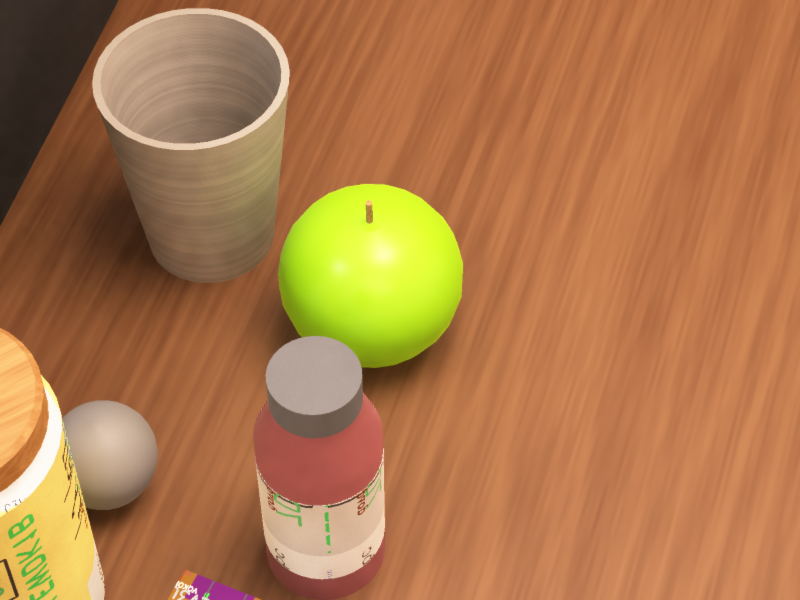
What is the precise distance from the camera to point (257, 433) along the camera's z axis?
0.602 meters

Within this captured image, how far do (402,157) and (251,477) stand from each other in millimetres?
166

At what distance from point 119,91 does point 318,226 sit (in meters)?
0.094

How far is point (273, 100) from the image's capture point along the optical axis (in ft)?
2.318

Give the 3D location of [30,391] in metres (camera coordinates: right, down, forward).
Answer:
(-0.109, 0.027, 0.552)

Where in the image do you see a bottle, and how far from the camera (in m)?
(320, 471), 0.591 m

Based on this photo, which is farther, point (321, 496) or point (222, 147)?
point (222, 147)

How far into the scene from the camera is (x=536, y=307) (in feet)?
2.397

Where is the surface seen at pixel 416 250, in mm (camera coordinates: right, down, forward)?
(6, -18, 672)

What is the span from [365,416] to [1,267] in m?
0.215

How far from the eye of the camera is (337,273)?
66.8cm

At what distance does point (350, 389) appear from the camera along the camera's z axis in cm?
57.8

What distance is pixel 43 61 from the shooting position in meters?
0.733

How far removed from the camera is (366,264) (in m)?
0.667

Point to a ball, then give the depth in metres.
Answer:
[110, 452], 0.648 metres

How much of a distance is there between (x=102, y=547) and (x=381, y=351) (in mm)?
122

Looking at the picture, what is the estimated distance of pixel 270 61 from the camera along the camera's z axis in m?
0.698

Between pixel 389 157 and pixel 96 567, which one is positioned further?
pixel 389 157

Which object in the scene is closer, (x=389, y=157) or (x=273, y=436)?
(x=273, y=436)
